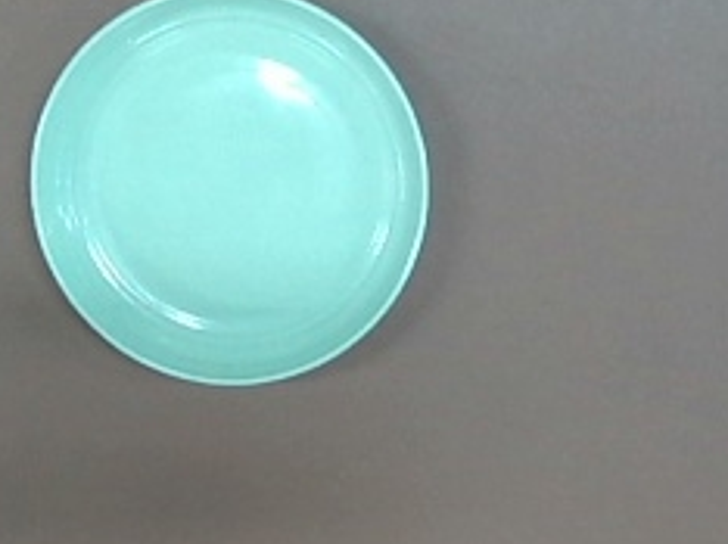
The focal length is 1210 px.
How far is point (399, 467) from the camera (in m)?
0.66
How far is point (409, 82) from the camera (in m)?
0.61
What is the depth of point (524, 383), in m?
0.65
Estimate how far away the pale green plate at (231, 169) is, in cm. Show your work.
True span ≈ 19.5 cm
Edge pixels: (32, 184), (424, 184)
Span in the image = 424 − 32 = 392 px
Distance = focal length × true span / span in the image = 1210 × 19.5 / 392 = 60.2 cm
